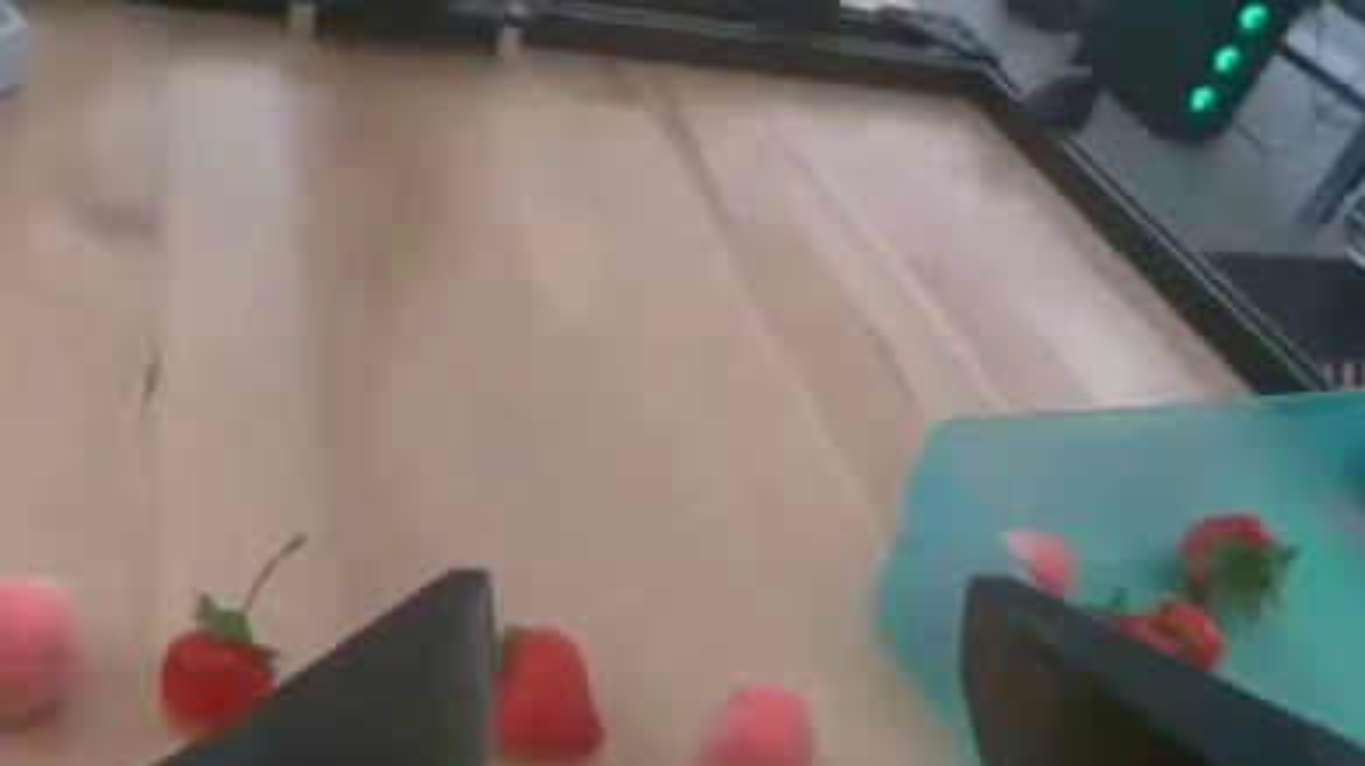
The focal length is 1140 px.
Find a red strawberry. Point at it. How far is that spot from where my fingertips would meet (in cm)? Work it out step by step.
Where the fingertips would meet: pixel (726, 652), depth: about 10.9 cm
Red strawberry: pixel (551, 718), depth: about 28.7 cm
Forward = object depth - fingertip depth = 28.7 - 10.9 = 17.8 cm
Right of the fingertips: about -2.7 cm
Down from the fingertips: about 4.7 cm
Distance = sqrt(forward^2 + right^2 + down^2) = sqrt(17.8^2 + (-2.7)^2 + 4.7^2) = 18.6 cm
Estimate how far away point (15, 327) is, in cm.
36.9
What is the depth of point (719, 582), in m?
0.363
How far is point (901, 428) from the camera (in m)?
0.448
